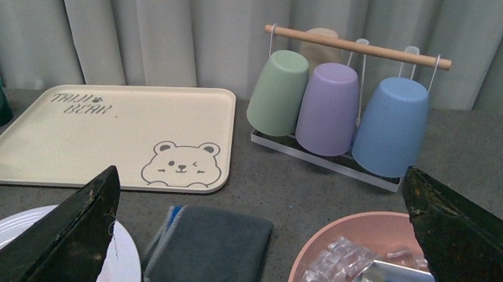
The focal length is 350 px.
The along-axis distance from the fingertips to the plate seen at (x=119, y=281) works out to 13 centimeters.
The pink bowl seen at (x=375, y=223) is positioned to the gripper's right.
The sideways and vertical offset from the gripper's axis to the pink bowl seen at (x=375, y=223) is 13 centimeters right and 19 centimeters down.
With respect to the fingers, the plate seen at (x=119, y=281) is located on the left.
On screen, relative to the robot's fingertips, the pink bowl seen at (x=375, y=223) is lower.
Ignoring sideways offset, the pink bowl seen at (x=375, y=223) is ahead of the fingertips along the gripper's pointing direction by 14 centimeters.
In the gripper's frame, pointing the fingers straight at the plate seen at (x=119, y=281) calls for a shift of 12 centimeters left and 26 centimeters down.
